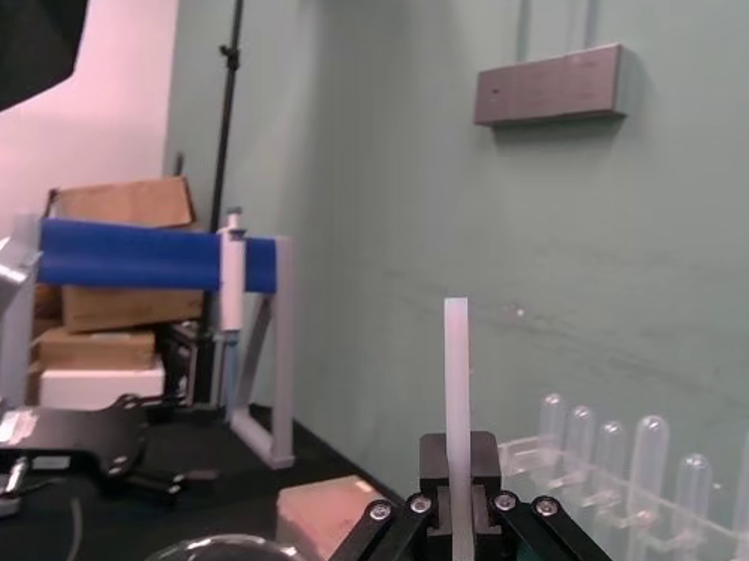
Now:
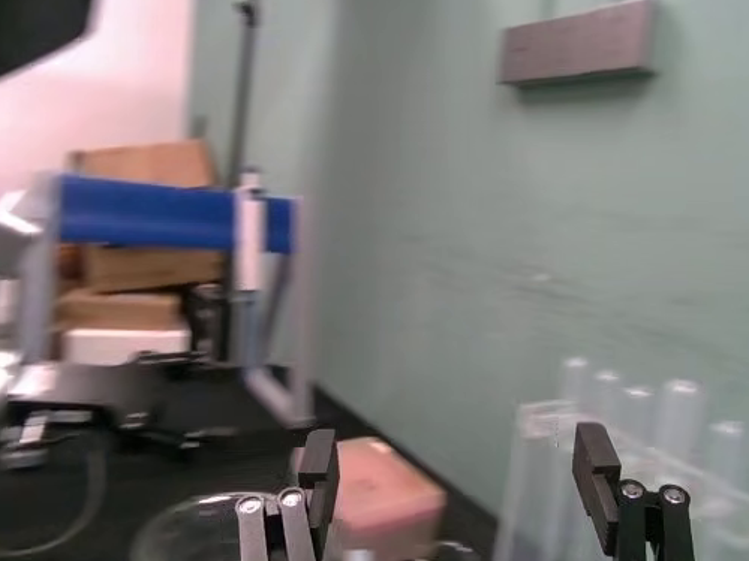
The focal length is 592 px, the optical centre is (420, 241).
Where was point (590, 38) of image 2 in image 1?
[562, 82]
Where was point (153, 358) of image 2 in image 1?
[137, 401]
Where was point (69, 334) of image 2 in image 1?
[44, 376]
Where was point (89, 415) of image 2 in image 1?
[67, 461]
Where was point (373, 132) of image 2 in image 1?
[353, 171]
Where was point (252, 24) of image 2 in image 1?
[233, 67]
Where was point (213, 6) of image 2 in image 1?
[191, 49]
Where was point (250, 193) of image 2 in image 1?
[233, 234]
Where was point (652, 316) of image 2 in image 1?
[628, 350]
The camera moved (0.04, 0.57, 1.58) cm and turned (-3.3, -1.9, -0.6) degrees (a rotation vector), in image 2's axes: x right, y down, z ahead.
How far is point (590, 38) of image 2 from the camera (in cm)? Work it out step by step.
Same point in image 1: (562, 82)
Lens distortion: small
Without the rotation = (562, 82) rotated by (3.3, 1.9, 0.6) degrees = (588, 45)
Shift in y = 45 - 38 = 7 px, too small to triangulate
Estimated depth ~ 79.1 cm
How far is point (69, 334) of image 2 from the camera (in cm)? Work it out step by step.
Same point in image 1: (44, 376)
Lens distortion: small
Without the rotation = (44, 376) rotated by (3.3, 1.9, 0.6) degrees = (74, 335)
Shift in x = 74 - 69 = 5 px, too small to triangulate
Estimated depth ~ 167.8 cm
